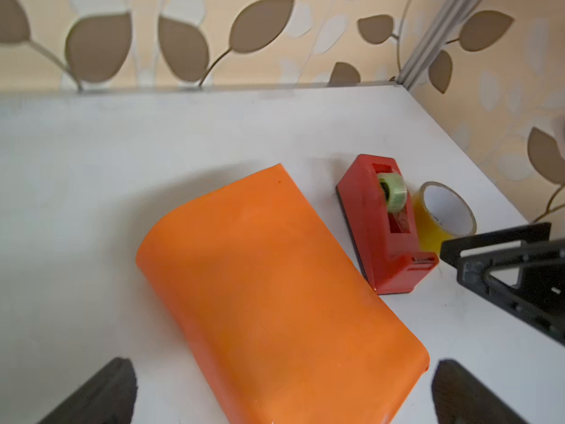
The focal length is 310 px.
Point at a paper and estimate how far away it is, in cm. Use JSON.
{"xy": [276, 309], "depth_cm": 23.1}
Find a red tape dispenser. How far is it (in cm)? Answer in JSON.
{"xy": [384, 234], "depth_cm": 34.1}
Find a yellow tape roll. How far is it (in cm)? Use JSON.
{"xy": [445, 214], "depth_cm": 40.7}
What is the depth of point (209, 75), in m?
0.485
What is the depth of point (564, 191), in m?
0.570
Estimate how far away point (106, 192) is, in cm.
31.7
